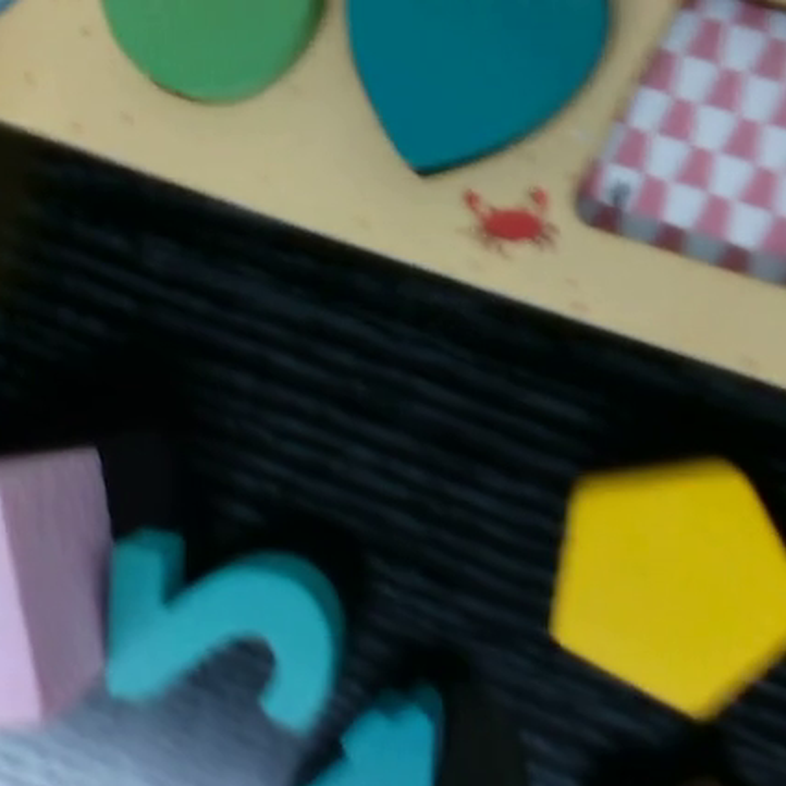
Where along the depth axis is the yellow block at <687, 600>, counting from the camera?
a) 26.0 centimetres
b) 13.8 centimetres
b

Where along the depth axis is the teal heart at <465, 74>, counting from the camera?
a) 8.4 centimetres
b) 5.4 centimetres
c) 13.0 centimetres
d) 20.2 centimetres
c

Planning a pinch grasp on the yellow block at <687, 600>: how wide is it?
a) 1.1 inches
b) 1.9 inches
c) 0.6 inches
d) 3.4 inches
a

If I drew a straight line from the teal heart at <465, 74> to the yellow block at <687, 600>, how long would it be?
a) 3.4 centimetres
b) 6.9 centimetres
b

